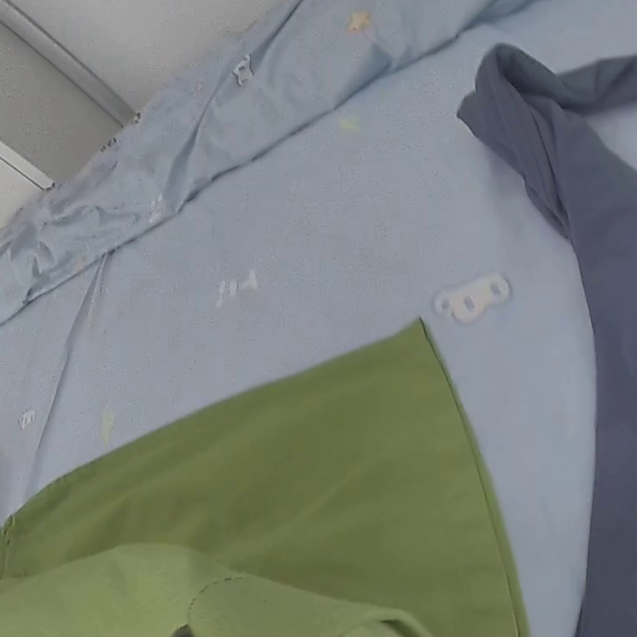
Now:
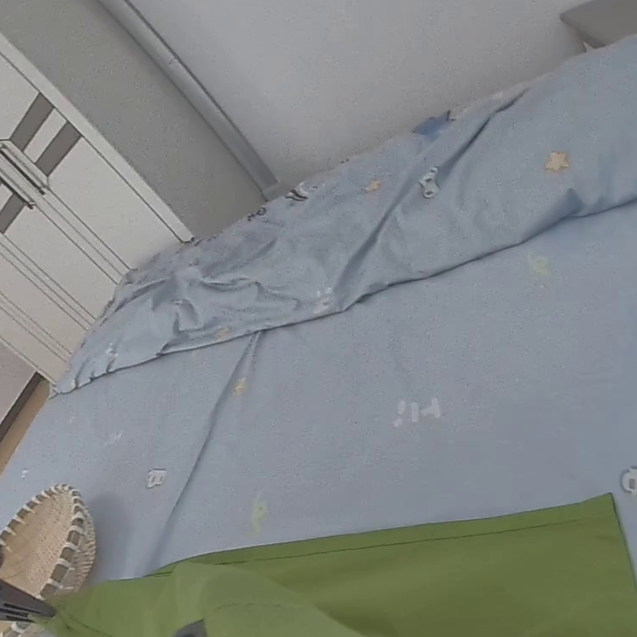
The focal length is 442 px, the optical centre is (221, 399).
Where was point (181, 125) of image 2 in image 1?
[27, 73]
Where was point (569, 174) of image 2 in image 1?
[371, 30]
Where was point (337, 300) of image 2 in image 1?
[169, 205]
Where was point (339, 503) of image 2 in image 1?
[171, 393]
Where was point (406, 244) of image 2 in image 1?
[224, 134]
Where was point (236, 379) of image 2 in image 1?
[87, 305]
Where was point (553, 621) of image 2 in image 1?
[372, 460]
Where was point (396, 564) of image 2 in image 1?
[219, 437]
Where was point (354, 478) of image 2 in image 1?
[183, 366]
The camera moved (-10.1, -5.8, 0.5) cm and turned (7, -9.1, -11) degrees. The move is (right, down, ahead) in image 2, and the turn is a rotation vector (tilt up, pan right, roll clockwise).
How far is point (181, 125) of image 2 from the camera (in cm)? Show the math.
In image 1: (27, 73)
Lens distortion: too large to triangulate
Depth by eye ≈ 140.0 cm
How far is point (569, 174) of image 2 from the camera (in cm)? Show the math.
In image 1: (371, 30)
Lens distortion: too large to triangulate
Depth by eye ≈ 39.9 cm
